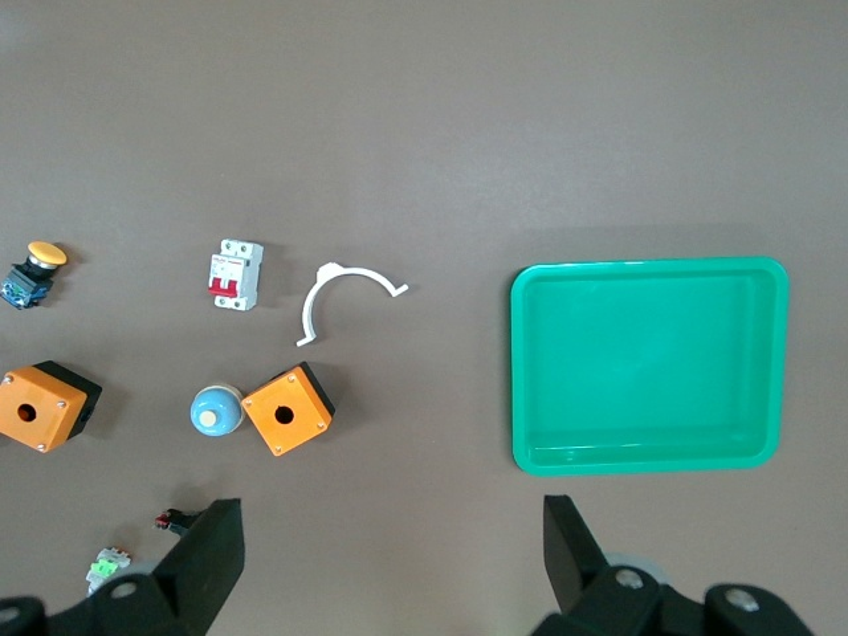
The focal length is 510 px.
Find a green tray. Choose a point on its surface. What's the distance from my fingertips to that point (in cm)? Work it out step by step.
Where the fingertips would meet: at (393, 506), depth ≈ 16.4 cm
Green tray: at (649, 361), depth ≈ 64.5 cm
Ahead = object depth − fingertip depth = 64.5 − 16.4 = 48.1 cm
Right of the fingertips ≈ 29.2 cm
Down from the fingertips ≈ -0.8 cm
Total distance = √(ahead² + right² + down²) = √(48.1² + 29.2² + (-0.8)²) = 56.3 cm
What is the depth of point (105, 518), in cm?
67.5
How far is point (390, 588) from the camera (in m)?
0.691
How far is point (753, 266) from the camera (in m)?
0.606
